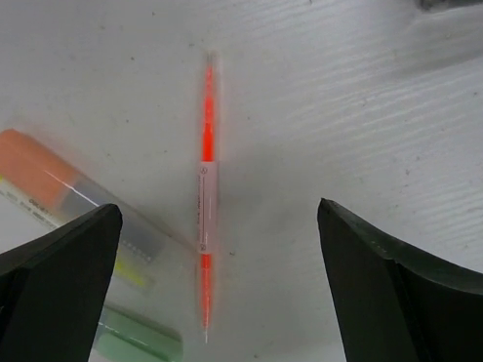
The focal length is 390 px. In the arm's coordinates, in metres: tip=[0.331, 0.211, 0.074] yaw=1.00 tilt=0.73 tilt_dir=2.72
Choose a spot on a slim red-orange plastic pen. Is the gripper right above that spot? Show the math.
Slim red-orange plastic pen: at (206, 180)
Where the gripper would land: (235, 184)
Error right in the picture ≈ -0.014 m
Error up in the picture ≈ 0.002 m
Picture right, in the arm's axes = (cos(yaw), sin(yaw)) = (cos(1.00), sin(1.00)) = (0.540, 0.841)
Picture up, in the arm's axes = (-sin(yaw), cos(yaw)) = (-0.841, 0.540)
Move = error right · picture right + error up · picture up = -0.014 · (0.540, 0.841) + 0.002 · (-0.841, 0.540) = (-0.009, -0.011) m
New position = tip + move = (0.331, 0.211) + (-0.009, -0.011) = (0.322, 0.200) m
Length of the move = √((-0.009)² + (-0.011)²) = 0.014 m
Lined up (within 0.02 m)? 0.014 < 0.02, so yes
